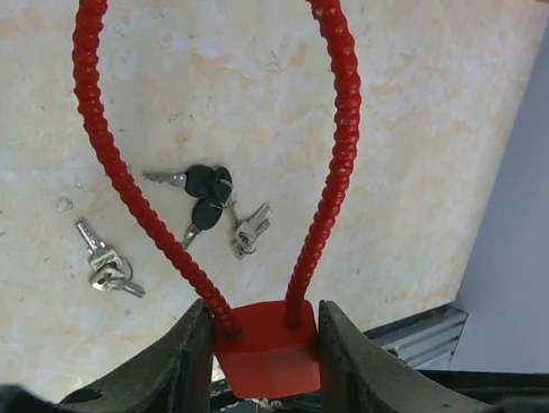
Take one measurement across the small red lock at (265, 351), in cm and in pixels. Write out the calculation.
Real size ≈ 3.3 cm
Edges: (263, 302), (268, 398)
Apparent size = √((268 − 263)² + (398 − 302)²) = 96 px
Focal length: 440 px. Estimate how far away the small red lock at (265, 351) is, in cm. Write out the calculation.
Depth = focal length × real size / apparent size = 440 × 3.3 / 96 = 15.1 cm
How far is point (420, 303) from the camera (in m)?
0.617
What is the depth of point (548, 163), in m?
0.616
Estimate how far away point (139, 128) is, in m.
0.267
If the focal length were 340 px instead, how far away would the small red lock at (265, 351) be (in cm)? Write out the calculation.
Depth = focal length × real size / apparent size = 340 × 3.3 / 96 = 11.7 cm
